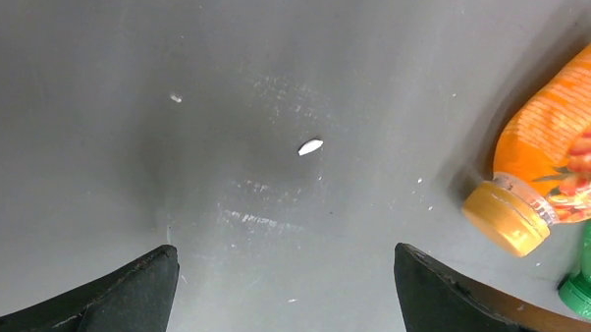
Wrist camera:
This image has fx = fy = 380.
Report the distance the bottle at pixel (539,188) lies ahead of the fingertips along the gripper's heading. Give it in centimetres. No need to be exact.

4 cm

Am I to the right of the bottle at pixel (539,188), meaning I should slide left?

no

